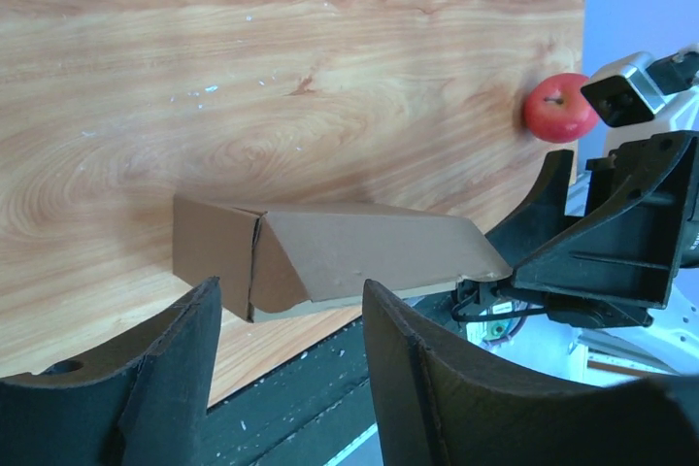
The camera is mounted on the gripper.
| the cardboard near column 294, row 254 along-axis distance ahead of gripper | 28 mm. |
